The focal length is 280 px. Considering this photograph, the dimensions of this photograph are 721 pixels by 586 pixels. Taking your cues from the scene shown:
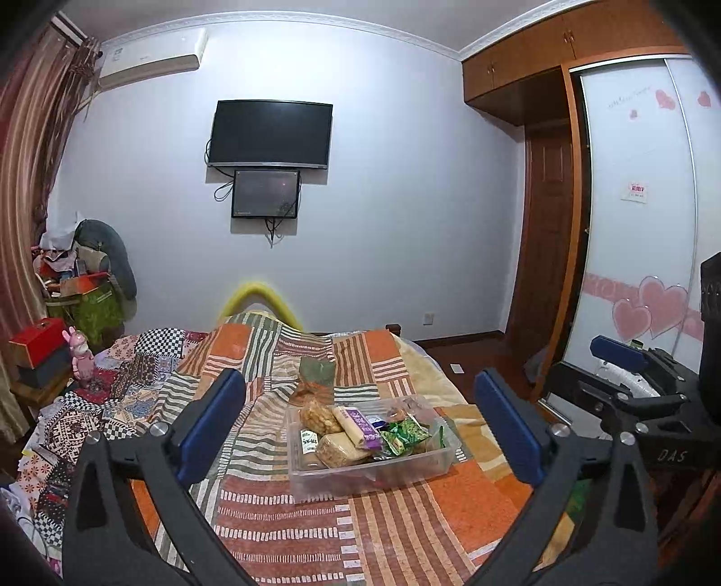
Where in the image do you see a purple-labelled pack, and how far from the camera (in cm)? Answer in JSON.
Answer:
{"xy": [358, 422], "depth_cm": 38.9}

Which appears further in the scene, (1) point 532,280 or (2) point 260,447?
(1) point 532,280

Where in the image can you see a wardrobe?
(640,203)

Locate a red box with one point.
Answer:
(38, 345)

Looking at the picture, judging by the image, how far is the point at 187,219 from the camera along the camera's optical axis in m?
1.410

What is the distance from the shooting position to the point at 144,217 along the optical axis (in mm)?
1298

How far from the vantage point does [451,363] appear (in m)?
1.946

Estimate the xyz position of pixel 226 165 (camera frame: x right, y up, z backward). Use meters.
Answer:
(-0.780, 0.729, -1.348)

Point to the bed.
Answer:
(406, 532)

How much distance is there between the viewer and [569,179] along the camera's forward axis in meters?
1.539

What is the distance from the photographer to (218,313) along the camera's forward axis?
161.3 centimetres

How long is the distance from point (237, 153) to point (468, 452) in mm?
1705

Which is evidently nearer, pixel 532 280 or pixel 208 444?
pixel 208 444

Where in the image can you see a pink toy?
(84,361)

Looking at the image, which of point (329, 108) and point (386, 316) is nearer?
point (329, 108)

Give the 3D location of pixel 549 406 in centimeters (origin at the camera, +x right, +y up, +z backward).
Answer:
(104.7, -64.4, -118.9)

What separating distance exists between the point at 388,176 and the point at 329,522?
72.09 inches

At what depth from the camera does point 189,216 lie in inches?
55.47

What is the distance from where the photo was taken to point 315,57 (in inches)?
53.16

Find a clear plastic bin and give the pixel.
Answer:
[419, 469]

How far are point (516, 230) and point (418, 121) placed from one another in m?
1.277

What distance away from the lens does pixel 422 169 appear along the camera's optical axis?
1.795 metres

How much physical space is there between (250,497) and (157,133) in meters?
1.941
